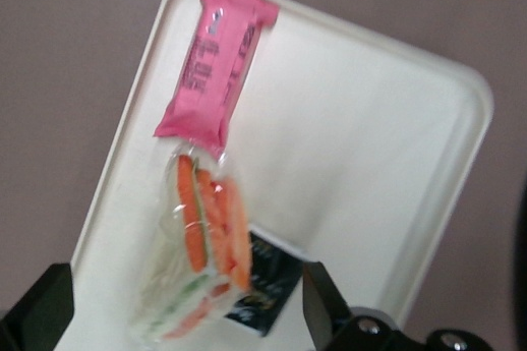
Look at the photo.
(1) remaining TCP advance to the tray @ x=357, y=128, in inches?
Solution: 6.3
(2) How long is a straight line from the fingertips to the pink snack bar packet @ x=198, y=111, in inches?
Solution: 5.3
(3) what correction lines the end effector up with the tray? horizontal and vertical
In inches, please.
Solution: right: 4.7, then up: 1.4
